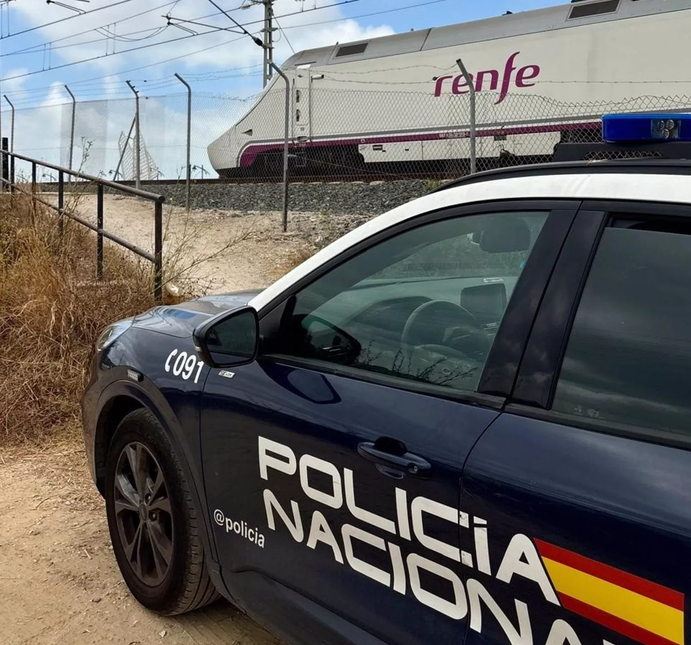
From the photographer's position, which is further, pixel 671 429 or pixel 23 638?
pixel 23 638

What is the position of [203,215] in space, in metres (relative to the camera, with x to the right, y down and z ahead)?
(-2.70, -2.02, 14.61)

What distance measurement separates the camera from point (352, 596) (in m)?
1.91

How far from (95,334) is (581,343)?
4949 mm

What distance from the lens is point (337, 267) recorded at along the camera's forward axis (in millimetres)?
2208

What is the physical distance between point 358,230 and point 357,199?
1203 cm

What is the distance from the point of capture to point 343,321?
2.22m

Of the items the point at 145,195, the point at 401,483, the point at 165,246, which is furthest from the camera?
the point at 165,246

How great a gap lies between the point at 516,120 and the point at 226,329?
1269cm

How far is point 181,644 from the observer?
280 centimetres

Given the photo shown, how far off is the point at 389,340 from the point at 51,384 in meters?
3.90

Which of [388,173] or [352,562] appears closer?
[352,562]

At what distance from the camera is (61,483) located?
4.30 meters

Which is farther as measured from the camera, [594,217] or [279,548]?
[279,548]

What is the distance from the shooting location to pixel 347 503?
6.20 feet

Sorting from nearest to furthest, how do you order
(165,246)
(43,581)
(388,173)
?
(43,581)
(165,246)
(388,173)

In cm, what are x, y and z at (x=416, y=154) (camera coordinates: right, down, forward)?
(146, -342, 1556)

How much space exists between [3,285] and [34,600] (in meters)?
3.51

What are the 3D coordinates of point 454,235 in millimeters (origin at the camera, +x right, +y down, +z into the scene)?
(285, -227, 1981)

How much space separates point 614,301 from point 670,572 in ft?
1.83

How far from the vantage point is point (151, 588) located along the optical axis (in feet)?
9.50

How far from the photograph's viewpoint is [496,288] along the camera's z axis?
6.76 feet

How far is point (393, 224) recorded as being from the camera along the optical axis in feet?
6.75
